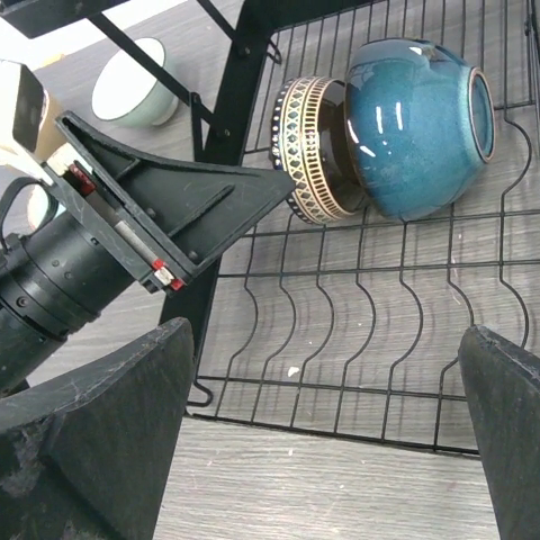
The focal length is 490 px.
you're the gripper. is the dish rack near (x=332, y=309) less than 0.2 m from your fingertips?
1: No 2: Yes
1
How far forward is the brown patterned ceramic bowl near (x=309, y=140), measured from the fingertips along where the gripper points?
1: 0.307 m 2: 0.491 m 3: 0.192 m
3
